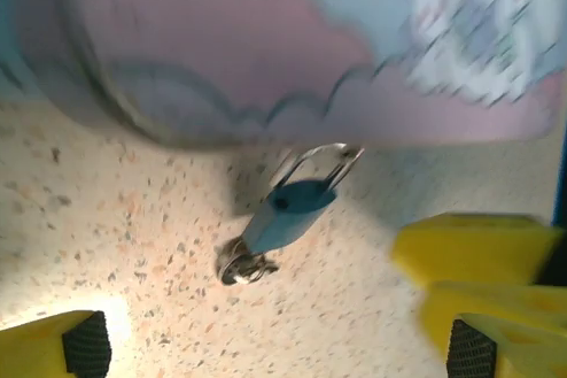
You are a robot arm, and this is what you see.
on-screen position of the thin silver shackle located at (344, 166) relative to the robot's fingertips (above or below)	above
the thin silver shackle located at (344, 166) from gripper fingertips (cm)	10.7
